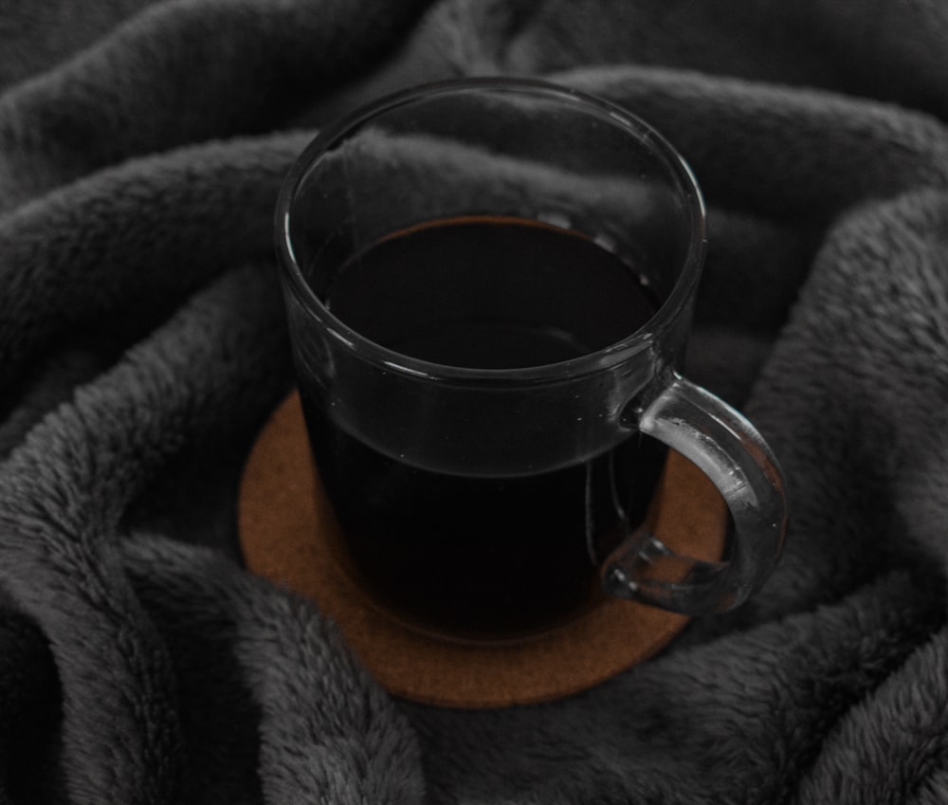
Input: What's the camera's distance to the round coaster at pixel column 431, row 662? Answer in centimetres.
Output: Approx. 38.6 cm
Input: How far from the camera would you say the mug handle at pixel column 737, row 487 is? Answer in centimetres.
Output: Approx. 34.0 cm
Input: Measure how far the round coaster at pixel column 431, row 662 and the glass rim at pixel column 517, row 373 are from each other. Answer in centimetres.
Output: Approx. 8.9 cm
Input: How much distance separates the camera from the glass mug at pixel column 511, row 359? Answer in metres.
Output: Approx. 0.366 m
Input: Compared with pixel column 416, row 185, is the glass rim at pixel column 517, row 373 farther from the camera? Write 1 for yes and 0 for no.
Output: 0
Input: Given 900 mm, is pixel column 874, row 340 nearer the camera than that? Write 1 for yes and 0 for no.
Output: 1
